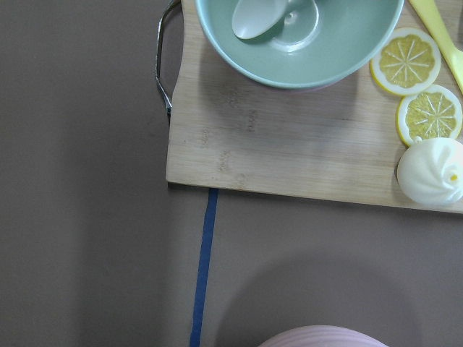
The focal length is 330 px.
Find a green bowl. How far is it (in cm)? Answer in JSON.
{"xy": [320, 43], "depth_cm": 26.3}
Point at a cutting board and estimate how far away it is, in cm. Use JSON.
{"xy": [327, 144], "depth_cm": 29.7}
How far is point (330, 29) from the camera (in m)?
0.262
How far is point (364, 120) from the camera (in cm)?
29.5
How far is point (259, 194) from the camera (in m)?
0.309
